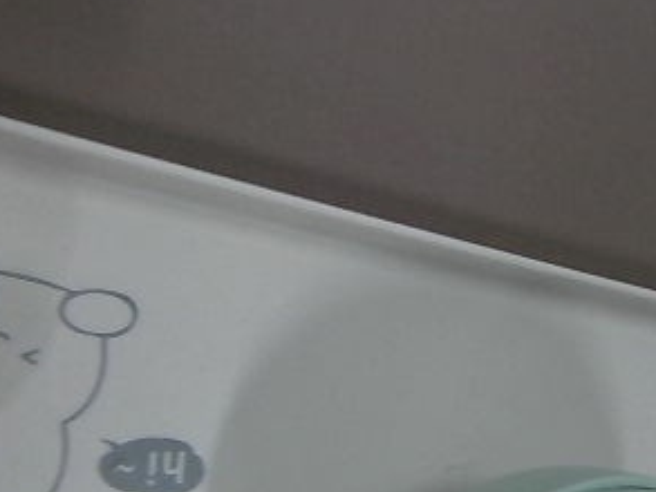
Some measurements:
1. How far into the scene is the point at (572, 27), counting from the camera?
Around 31.5 cm
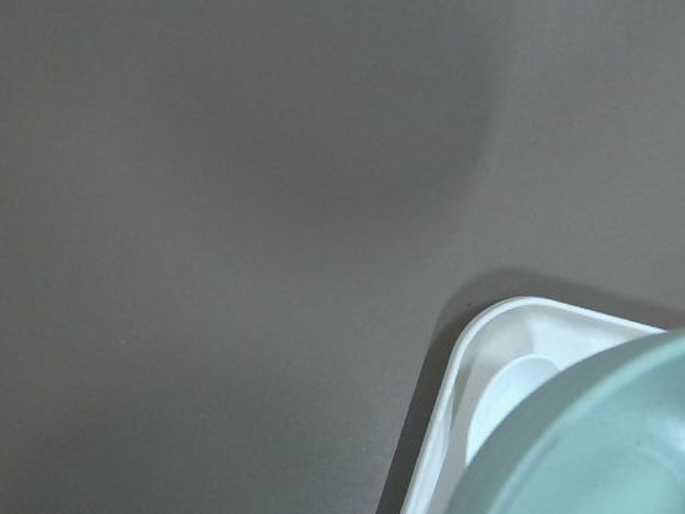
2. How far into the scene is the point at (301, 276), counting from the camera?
Around 28.0 cm
